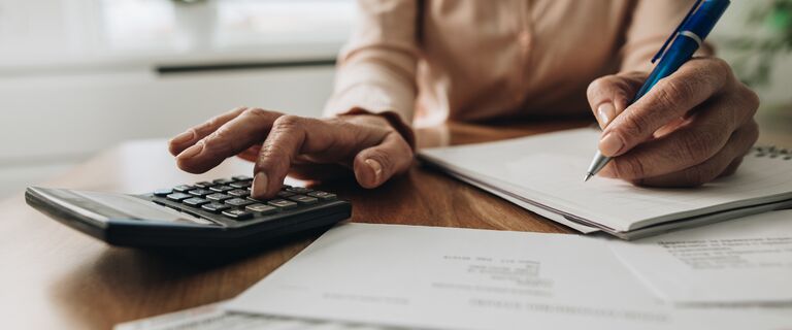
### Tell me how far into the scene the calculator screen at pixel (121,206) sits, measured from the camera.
approximately 38.8 centimeters

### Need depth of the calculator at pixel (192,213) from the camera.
approximately 40.6 centimeters

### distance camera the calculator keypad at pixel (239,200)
approximately 42.7 centimeters

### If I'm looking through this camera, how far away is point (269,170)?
approximately 44.7 centimeters

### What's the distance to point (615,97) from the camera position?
approximately 49.7 centimeters

